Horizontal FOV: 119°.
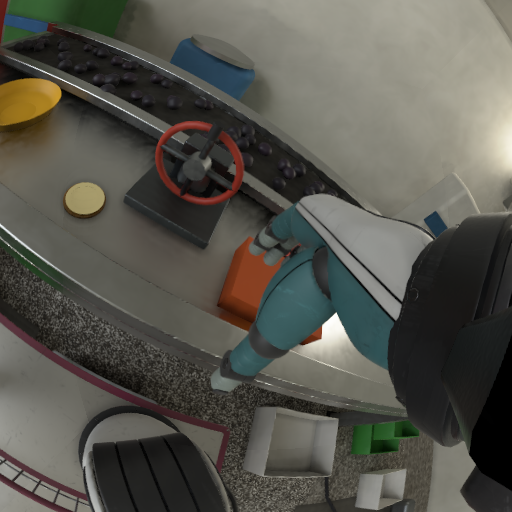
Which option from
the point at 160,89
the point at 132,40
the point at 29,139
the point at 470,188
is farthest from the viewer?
the point at 470,188

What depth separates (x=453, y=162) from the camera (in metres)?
2.067

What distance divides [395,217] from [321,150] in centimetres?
115.2

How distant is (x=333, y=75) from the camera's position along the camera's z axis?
5.987 feet

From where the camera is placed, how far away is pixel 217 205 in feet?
1.992

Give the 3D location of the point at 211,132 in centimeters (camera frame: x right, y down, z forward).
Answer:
(-7.4, -20.5, 37.1)

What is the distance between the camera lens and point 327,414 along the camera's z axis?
1.475 m

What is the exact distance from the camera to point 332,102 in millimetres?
2034

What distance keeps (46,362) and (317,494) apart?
183.2cm

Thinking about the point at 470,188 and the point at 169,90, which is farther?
the point at 470,188

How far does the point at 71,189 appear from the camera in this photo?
16.23 inches

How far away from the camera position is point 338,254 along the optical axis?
0.254 ft

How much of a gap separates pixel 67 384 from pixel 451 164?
3389 millimetres

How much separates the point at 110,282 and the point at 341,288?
374 millimetres

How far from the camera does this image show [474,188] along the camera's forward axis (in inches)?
85.68

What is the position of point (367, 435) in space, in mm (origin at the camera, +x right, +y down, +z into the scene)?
(844, 1359, 1389)

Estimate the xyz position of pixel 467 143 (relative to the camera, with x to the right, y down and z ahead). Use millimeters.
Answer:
(2373, -1262, 1840)

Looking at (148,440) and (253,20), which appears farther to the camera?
(253,20)

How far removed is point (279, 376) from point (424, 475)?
11.142 ft

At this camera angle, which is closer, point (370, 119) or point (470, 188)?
point (370, 119)

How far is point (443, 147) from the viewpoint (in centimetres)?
199.4

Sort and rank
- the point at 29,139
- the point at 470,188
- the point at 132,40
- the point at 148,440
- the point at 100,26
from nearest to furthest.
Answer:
the point at 148,440, the point at 29,139, the point at 100,26, the point at 132,40, the point at 470,188

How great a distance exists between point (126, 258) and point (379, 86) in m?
2.562
